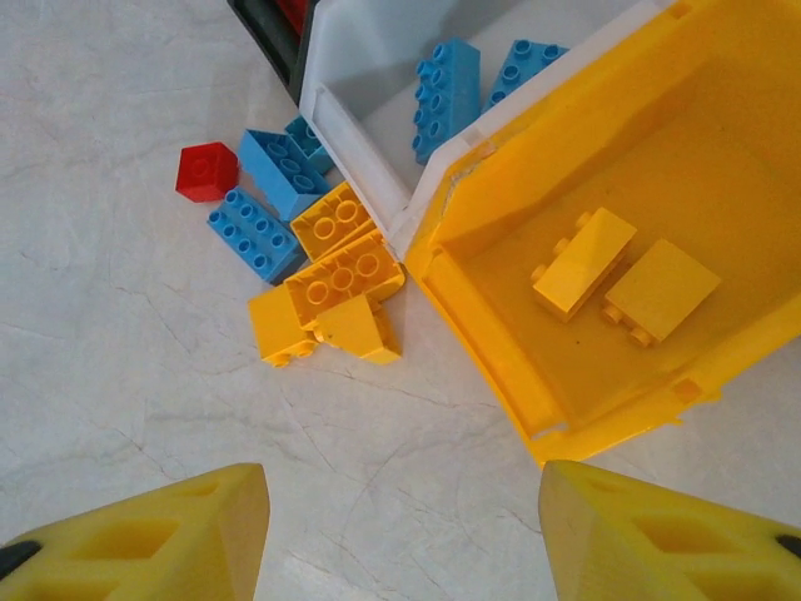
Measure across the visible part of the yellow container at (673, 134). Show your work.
Real span ≈ 12.1 cm
Edge pixels: (563, 85), (759, 359)
Apparent span = sqrt((759 - 563)^2 + (359 - 85)^2) = 337 px
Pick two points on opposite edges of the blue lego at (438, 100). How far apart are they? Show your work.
Real span ≈ 3.5 cm
Edge pixels: (417, 99), (479, 103)
Apparent span = sqrt((479 - 417)^2 + (103 - 99)^2) = 62 px
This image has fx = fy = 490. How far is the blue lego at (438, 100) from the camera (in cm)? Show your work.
Distance from the camera = focal length * real span / apparent span = 490 * 3.5 / 62 = 27.7 cm
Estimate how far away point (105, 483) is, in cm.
31.0
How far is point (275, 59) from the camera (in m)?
0.304
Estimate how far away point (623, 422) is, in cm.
17.3
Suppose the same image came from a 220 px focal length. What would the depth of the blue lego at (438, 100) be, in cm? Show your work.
Distance from the camera = focal length * real span / apparent span = 220 * 3.5 / 62 = 12.4 cm
